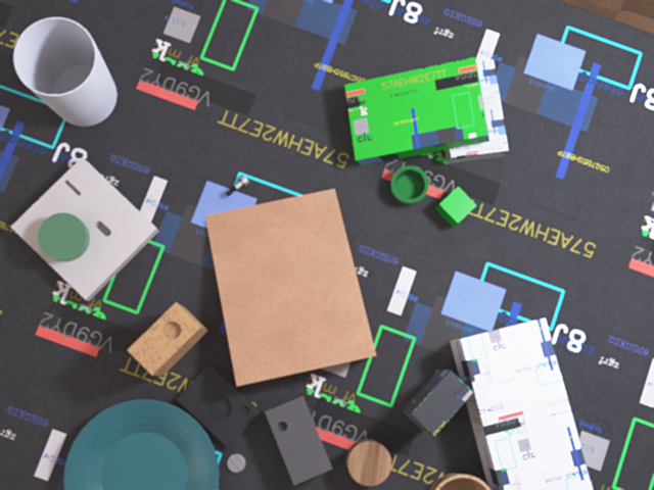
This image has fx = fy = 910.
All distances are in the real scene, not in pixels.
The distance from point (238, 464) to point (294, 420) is 8.0 cm.
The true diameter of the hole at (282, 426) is 1.0 cm.
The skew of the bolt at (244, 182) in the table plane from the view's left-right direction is 41 deg.
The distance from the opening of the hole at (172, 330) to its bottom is 0.5 cm.
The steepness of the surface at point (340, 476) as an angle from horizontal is 0 deg.
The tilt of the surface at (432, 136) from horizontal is 17 deg.
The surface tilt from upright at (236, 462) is 90 deg.
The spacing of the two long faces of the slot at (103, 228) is 0.8 cm.
